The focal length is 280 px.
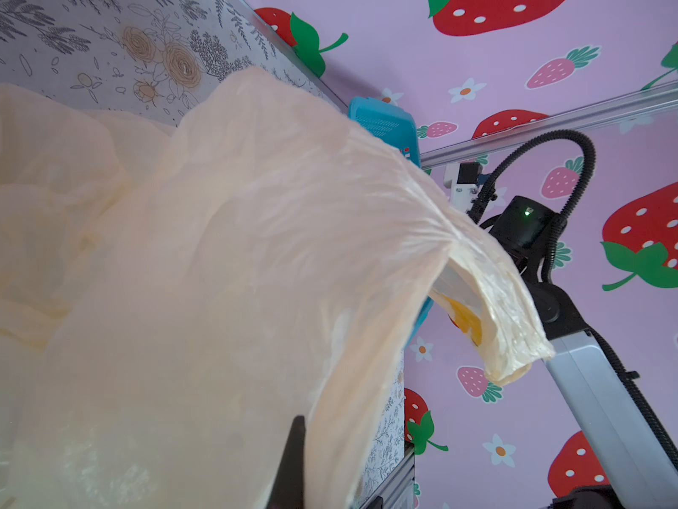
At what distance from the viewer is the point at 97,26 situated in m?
0.226

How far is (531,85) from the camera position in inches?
23.27

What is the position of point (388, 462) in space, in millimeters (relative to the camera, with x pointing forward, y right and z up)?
(649, 110, -448)

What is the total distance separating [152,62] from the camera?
26.3 cm

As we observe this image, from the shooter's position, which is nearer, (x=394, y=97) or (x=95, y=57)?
(x=95, y=57)

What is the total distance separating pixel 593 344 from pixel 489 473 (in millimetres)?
518

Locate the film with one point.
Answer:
(223, 264)

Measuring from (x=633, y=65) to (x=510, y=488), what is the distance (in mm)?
801

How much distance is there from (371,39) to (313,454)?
21.09 inches

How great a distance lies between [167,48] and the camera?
27.6 centimetres

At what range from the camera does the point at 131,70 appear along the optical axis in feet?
0.808

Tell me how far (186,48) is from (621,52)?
0.664m

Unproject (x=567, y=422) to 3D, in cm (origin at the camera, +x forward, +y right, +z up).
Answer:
(62.2, 46.2, -32.2)

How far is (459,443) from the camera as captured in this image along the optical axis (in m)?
0.720

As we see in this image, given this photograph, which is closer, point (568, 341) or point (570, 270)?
point (568, 341)

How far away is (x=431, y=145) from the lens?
0.786 metres

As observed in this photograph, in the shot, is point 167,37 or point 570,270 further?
point 570,270

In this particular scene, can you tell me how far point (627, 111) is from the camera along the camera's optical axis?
63.2cm
